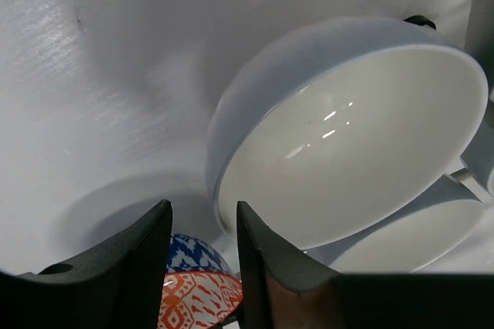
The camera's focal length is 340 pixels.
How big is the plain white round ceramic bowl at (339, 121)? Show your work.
Real size ≈ 9.6 cm
Edges: (212, 196), (464, 53)
Size in the image = √((464 − 212)² + (196 − 53)²) = 290 px
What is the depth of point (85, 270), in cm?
7.3
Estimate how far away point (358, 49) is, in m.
0.099
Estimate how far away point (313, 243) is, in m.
0.181
